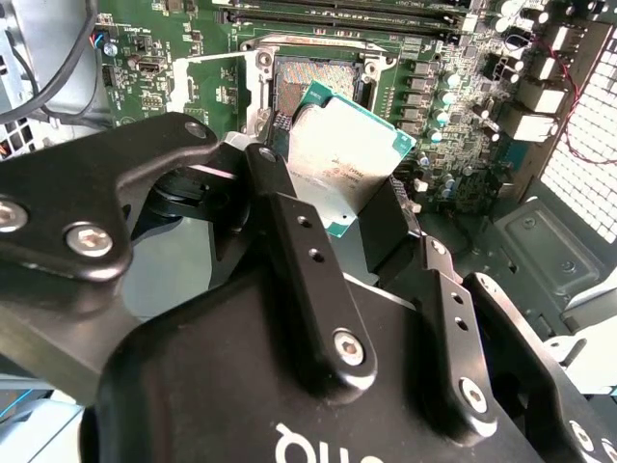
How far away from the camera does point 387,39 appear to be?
24.9 cm

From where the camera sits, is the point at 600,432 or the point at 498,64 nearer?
the point at 600,432

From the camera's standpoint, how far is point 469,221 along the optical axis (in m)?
0.327

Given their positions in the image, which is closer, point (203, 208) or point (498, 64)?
point (203, 208)

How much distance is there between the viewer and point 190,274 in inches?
9.88

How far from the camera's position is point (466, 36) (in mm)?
250

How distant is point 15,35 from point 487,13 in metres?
0.307

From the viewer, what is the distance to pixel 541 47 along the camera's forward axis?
251mm

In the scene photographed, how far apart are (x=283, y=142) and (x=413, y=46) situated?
0.164 m

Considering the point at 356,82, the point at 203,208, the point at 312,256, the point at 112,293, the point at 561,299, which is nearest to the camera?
the point at 112,293

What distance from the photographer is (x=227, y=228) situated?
0.380 ft

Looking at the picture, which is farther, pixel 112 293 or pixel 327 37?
pixel 327 37

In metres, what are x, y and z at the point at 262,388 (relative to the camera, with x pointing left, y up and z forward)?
(0.007, -0.025, 0.060)

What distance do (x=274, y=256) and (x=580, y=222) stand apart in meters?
0.235

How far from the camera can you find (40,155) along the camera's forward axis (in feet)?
0.233

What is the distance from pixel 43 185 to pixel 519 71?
29.5 centimetres

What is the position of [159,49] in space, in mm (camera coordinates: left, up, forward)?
(96, 117, 247)

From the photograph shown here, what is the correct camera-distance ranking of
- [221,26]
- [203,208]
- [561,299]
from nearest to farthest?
1. [203,208]
2. [561,299]
3. [221,26]

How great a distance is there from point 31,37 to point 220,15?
13.6cm

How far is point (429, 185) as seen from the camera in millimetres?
318

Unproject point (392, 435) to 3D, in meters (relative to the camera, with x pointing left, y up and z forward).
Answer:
(-0.015, -0.035, 0.065)

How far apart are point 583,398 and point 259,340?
8.6 centimetres

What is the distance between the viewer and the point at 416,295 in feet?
0.350
